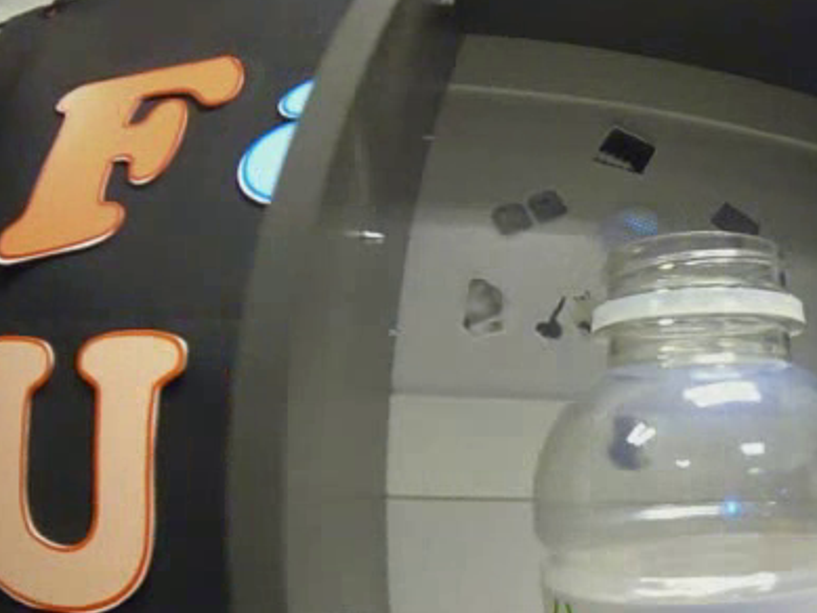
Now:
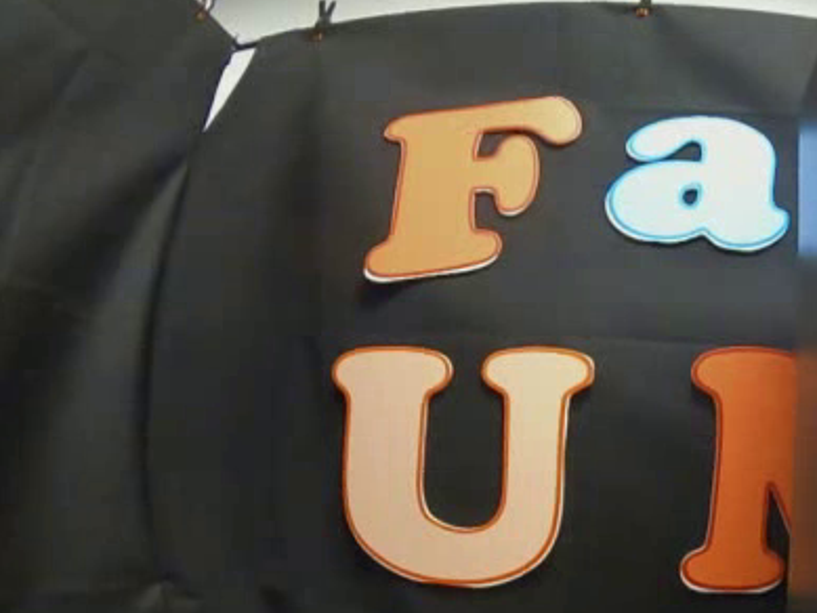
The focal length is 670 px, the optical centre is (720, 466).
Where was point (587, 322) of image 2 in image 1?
[194, 300]
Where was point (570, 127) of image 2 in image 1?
[229, 87]
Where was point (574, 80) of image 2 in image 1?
[253, 40]
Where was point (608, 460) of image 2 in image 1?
[198, 462]
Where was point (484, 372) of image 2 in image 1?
[80, 362]
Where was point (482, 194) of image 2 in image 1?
[119, 163]
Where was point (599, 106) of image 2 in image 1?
[267, 64]
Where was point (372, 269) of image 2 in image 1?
[1, 250]
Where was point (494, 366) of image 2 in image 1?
[90, 354]
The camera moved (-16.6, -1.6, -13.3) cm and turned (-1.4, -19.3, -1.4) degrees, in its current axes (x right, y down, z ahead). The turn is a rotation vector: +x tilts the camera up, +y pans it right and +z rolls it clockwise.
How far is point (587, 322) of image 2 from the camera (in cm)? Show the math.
Match in image 1: (194, 300)
Lens distortion: too large to triangulate
Depth ≈ 75.2 cm
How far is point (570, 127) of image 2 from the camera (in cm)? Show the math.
Match in image 1: (229, 87)
Lens distortion: too large to triangulate
Depth ≈ 77.5 cm
